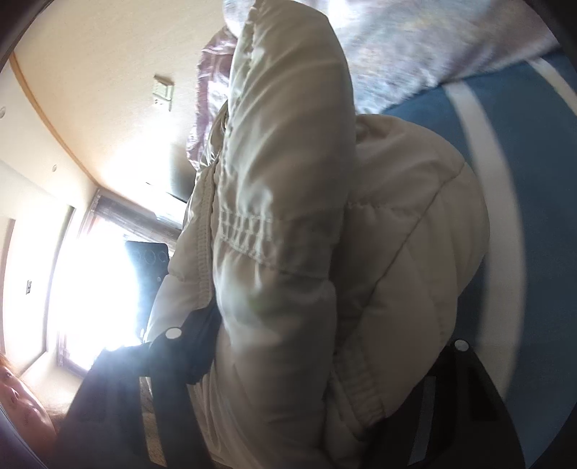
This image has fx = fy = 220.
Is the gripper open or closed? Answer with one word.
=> Open
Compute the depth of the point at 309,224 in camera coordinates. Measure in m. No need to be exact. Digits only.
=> 0.06
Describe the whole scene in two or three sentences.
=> A wide-angle, tilted view of a room shows a pale beige garment filling the middle, with dark gripper fingers at the bottom. Blue fabric with white stripes lies on the right, and a pale patterned fabric is at the top. On the left there is a light-coloured wall and a very bright window.
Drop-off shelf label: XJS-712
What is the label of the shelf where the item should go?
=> The shelf label is XJS-712.
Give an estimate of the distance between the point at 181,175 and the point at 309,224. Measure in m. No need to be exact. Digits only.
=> 1.36
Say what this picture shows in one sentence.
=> A bunched-up beige garment with stitched seams sits between the dark fingers of a gripper, above a blue and white striped surface.
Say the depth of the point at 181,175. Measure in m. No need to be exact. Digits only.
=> 1.20
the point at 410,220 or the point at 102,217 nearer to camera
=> point at 410,220
